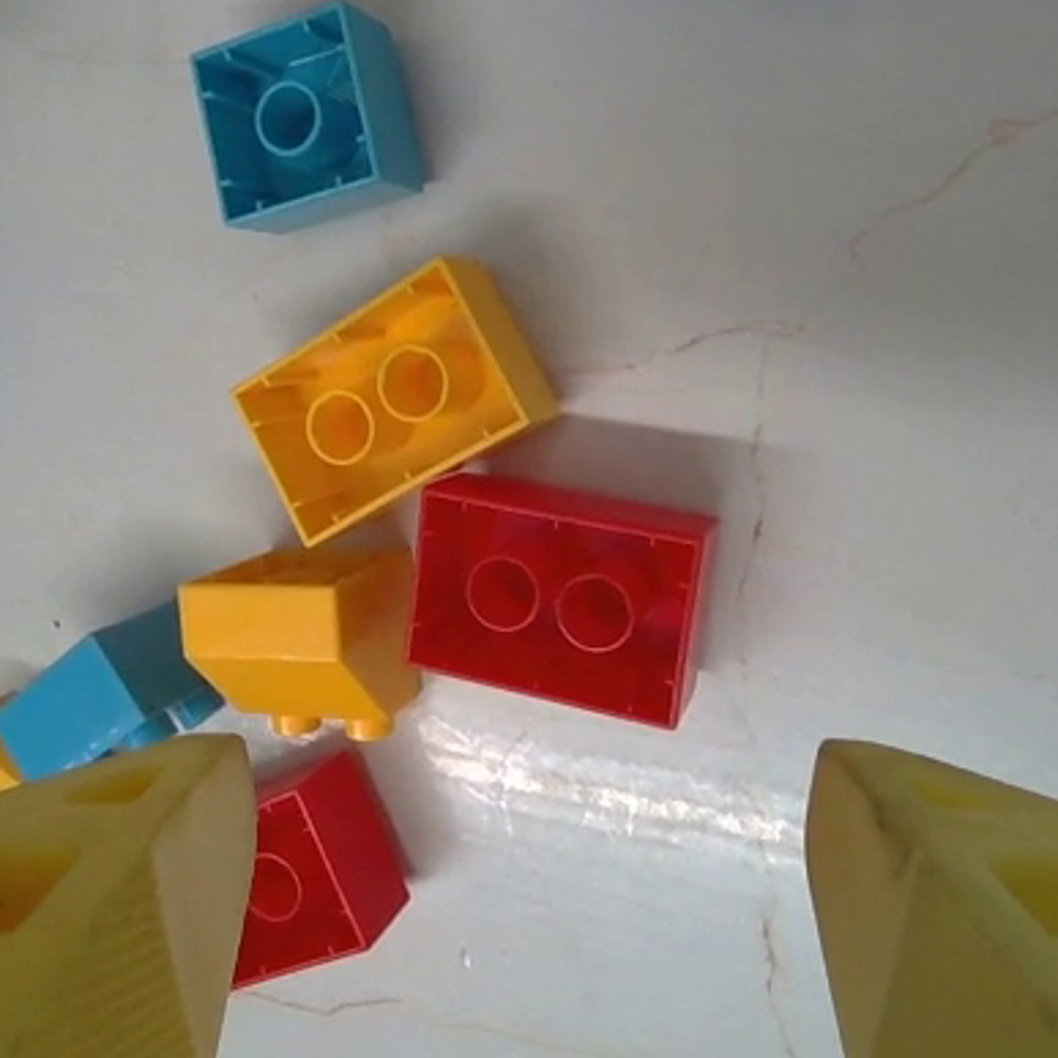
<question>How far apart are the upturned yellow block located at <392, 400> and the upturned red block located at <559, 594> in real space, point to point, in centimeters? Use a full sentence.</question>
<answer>The vector from the upturned yellow block located at <392, 400> to the upturned red block located at <559, 594> has a length of 4.3 cm.</answer>
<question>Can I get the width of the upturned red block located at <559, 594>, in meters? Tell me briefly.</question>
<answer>The upturned red block located at <559, 594> measures 0.048 m across.</answer>
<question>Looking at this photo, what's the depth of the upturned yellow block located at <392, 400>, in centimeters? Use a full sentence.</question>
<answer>The upturned yellow block located at <392, 400> is at a depth of 18.4 cm.</answer>
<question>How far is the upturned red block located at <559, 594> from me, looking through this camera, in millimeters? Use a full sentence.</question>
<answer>Measured from the camera, the upturned red block located at <559, 594> is 177 mm away.</answer>
